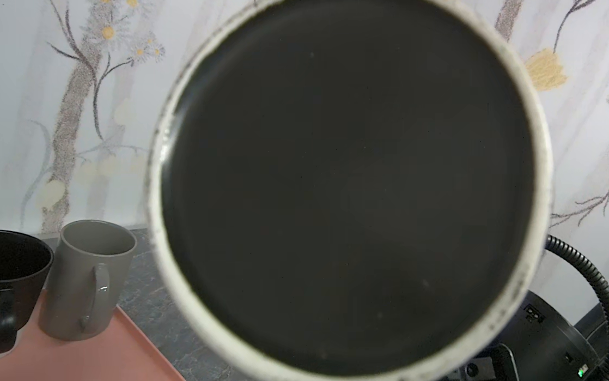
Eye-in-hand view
Operator: Please report the distance between the lens and point x=138, y=50.
a) 4.511 metres b) 1.259 metres c) 2.383 metres d) 0.665 metres
Robot: d
Operator: How far is point x=52, y=274 beyond point x=530, y=224 as seen from the camera?
a) 0.614 metres b) 0.255 metres c) 0.396 metres
Robot: c
Operator: Distance of point x=62, y=181 from the lens?
a) 0.663 metres b) 1.500 metres c) 0.997 metres
Robot: a
Operator: Checking: how far is point x=170, y=246 from my camera right now?
a) 0.032 metres b) 0.071 metres c) 0.007 metres d) 0.015 metres
Robot: b
Operator: When you look at this photo, can you tell me which of the two, point x=80, y=344 or point x=571, y=372, is positioned farther away from the camera that took it?
a) point x=571, y=372 b) point x=80, y=344
Robot: b
Operator: What is the direct line distance between point x=80, y=344 and point x=138, y=50?
a) 1.970 metres b) 0.936 metres c) 0.445 metres
Robot: c
